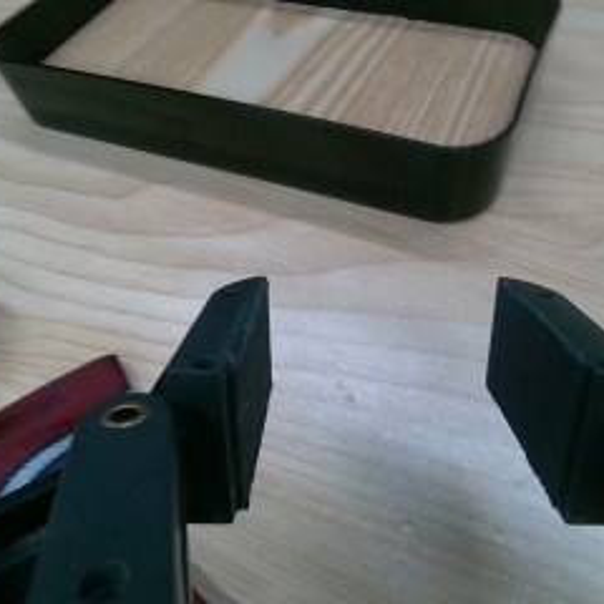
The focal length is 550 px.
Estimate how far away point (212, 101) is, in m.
0.169
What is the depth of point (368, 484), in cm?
12.9
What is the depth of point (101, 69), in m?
0.224
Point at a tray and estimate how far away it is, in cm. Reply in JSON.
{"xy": [424, 177], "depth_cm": 15.7}
